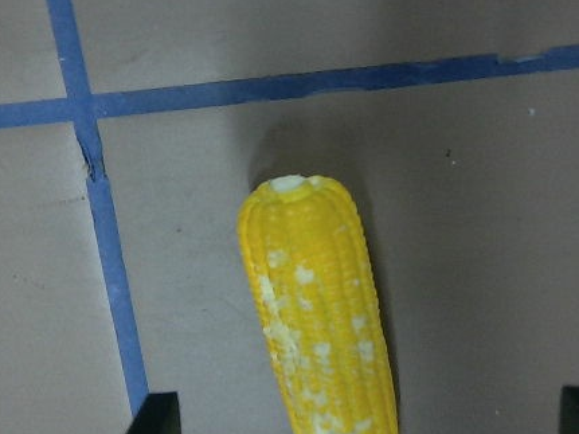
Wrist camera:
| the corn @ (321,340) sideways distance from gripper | Left by 1.1 centimetres. |
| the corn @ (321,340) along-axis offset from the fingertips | 7.5 centimetres. |
